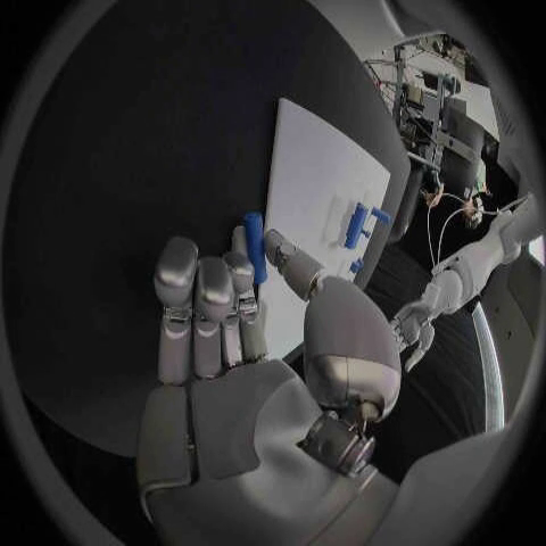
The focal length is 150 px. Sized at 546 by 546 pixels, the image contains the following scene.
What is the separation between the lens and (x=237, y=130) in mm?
90

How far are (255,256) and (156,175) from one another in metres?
0.09

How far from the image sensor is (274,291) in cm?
20.1

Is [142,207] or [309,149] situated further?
[309,149]

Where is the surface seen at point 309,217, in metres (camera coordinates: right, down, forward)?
(0.049, -0.051, 0.173)

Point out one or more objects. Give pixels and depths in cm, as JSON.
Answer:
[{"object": "blue peg", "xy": [254, 246], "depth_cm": 12.5}]

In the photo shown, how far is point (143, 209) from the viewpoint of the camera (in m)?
0.08

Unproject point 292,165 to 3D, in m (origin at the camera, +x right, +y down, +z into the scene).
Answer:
(0.022, -0.078, 0.125)

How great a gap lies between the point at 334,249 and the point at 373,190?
0.14 meters

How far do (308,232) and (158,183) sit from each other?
162mm

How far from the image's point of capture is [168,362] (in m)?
0.07

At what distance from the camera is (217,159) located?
9.4 cm

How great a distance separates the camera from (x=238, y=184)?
0.11 meters

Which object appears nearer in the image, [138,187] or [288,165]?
[138,187]

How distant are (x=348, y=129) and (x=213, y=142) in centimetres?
16.8

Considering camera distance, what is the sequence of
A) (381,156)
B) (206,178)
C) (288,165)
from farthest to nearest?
(381,156)
(288,165)
(206,178)

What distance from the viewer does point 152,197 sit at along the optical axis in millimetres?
79

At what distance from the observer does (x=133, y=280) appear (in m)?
0.09
